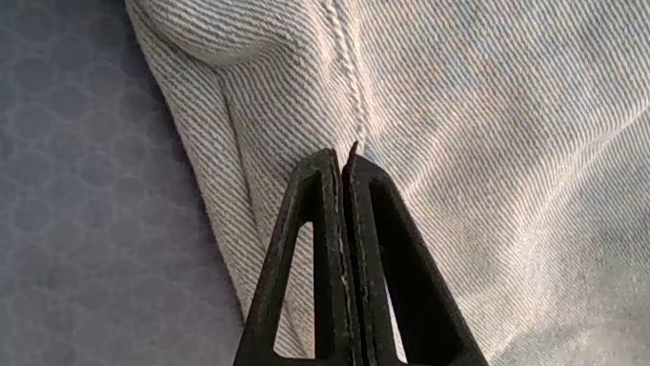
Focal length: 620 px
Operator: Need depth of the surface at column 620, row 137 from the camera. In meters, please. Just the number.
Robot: 0.193
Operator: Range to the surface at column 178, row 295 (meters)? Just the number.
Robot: 0.142
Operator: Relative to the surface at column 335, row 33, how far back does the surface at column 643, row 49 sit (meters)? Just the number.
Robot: 0.039
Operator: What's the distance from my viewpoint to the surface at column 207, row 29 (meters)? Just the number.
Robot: 0.109
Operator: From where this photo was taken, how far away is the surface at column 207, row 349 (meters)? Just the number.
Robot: 0.153
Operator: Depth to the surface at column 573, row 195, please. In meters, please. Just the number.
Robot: 0.196
